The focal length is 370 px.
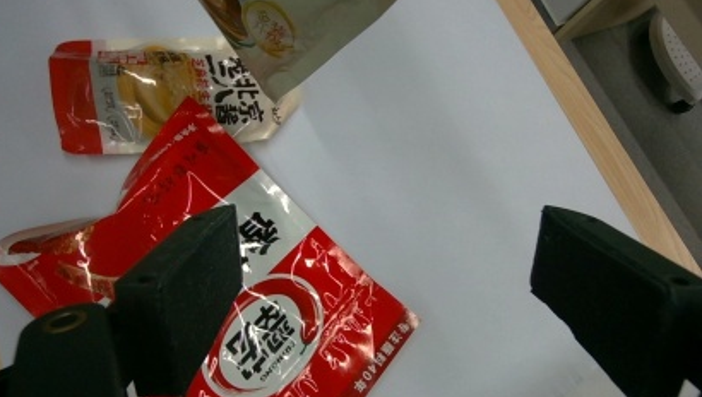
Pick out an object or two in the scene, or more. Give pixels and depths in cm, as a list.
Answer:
- large red seasoning pouch (249, 303): 24.2 cm

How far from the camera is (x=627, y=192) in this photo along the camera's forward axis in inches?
16.35

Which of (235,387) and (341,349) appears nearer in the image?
(235,387)

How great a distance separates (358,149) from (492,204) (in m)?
0.129

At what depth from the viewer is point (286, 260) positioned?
0.853 ft

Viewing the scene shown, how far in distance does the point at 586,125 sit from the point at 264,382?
1.422 ft

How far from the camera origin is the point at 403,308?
10.41 inches

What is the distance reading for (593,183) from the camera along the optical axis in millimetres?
375

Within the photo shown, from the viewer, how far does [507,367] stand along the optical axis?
0.936 feet

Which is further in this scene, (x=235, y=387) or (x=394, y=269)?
(x=394, y=269)

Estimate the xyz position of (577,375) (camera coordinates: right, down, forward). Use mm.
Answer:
(186, 145, 301)

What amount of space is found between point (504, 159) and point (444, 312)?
15.8cm

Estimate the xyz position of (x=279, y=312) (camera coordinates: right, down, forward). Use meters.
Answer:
(-0.047, 0.076, 0.246)

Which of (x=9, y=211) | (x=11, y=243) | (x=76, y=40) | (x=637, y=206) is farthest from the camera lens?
(x=637, y=206)

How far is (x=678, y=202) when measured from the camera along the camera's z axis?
4.368 ft

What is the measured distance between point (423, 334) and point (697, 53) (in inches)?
52.83

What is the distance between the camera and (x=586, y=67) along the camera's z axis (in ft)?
4.675

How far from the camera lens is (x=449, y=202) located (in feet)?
1.037
